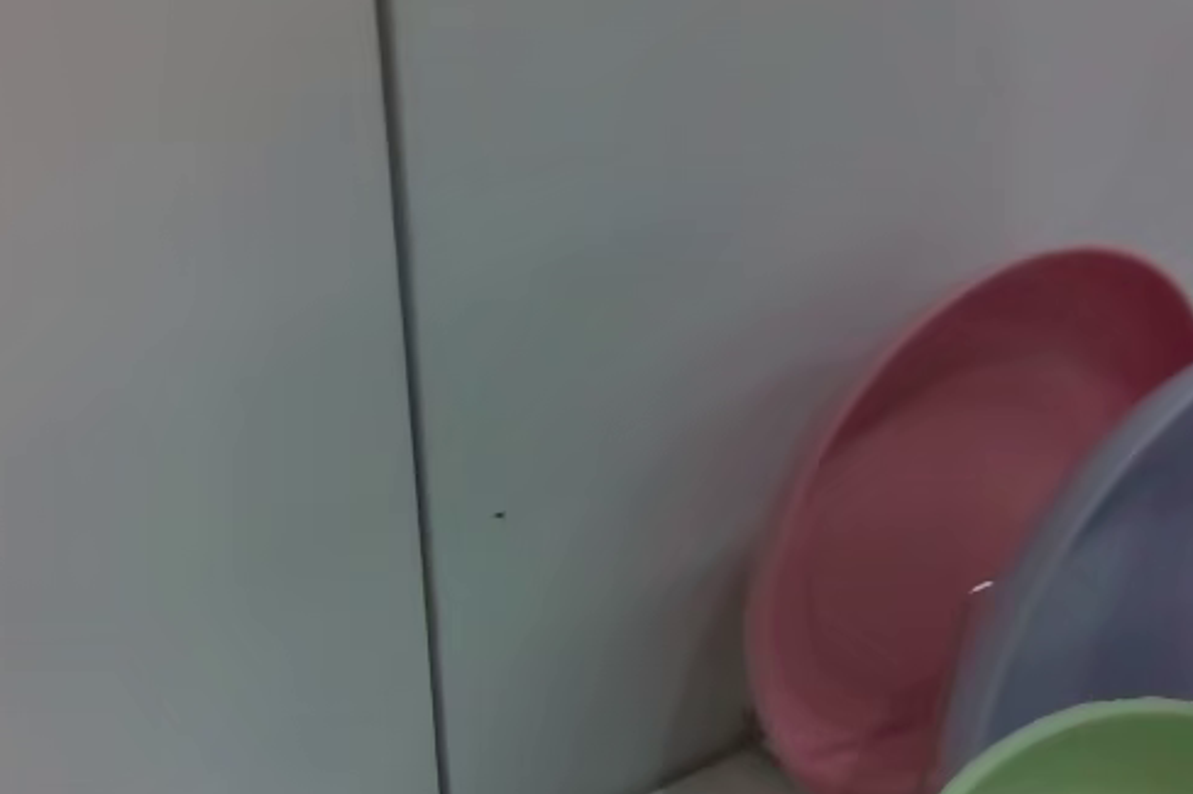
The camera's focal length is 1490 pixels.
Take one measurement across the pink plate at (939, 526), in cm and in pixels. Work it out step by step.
Actual span ~ 17.9 cm
Opposite edges: (783, 766), (1101, 251)
Apparent span = sqrt((1101 - 783)**2 + (766 - 251)**2) = 605 px
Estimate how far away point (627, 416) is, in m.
0.45
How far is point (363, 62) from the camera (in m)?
0.35
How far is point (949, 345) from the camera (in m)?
0.45
